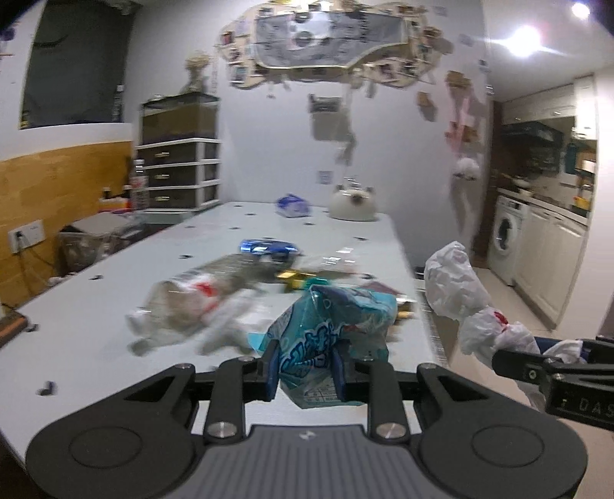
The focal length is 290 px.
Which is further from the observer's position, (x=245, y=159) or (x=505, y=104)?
(x=505, y=104)

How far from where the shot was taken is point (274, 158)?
1134 mm

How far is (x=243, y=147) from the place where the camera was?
1.14 m

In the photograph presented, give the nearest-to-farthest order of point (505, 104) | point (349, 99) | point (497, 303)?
point (349, 99) → point (497, 303) → point (505, 104)

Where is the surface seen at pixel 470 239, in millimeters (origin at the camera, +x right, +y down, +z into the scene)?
(716, -179, 1093)

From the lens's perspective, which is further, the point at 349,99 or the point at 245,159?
the point at 245,159

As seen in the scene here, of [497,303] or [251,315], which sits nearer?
[251,315]

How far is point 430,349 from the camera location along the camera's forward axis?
1.126ft

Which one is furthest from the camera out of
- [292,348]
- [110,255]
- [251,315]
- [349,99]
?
[349,99]

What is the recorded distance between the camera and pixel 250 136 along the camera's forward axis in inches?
43.75

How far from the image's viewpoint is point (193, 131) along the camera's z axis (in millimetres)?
944

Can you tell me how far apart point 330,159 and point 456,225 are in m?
0.60

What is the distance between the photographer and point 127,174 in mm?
1204

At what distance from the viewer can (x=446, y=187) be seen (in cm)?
103.2

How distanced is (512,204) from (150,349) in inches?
122.01

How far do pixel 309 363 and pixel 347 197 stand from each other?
0.89m

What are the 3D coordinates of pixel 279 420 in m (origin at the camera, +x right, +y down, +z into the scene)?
(-0.025, 0.127, 0.239)

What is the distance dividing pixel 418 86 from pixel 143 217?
3.994 feet

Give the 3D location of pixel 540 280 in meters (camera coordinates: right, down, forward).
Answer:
(1.934, -0.001, 1.779)

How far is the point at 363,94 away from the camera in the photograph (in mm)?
952

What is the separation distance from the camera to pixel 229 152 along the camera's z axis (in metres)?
1.16

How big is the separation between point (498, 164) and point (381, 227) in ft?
9.37

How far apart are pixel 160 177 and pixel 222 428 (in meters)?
1.20
